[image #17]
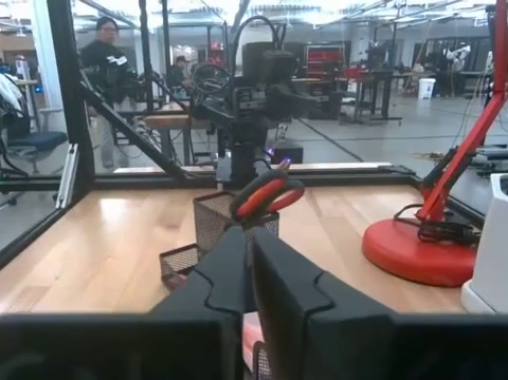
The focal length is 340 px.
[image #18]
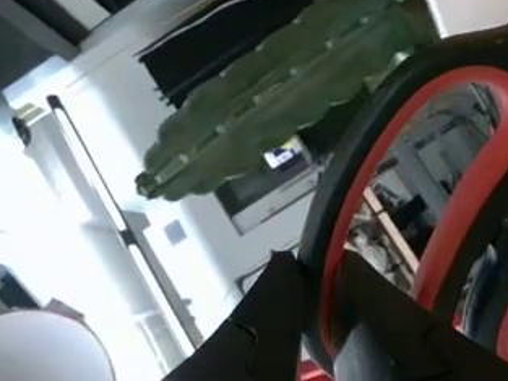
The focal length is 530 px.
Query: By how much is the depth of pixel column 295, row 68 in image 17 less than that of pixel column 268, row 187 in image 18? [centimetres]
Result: 379.2
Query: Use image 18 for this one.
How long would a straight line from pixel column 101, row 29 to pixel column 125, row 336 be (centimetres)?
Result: 313.0
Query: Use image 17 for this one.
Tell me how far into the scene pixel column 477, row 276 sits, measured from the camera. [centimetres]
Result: 36.9
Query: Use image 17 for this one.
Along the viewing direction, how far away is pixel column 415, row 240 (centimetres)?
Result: 48.3
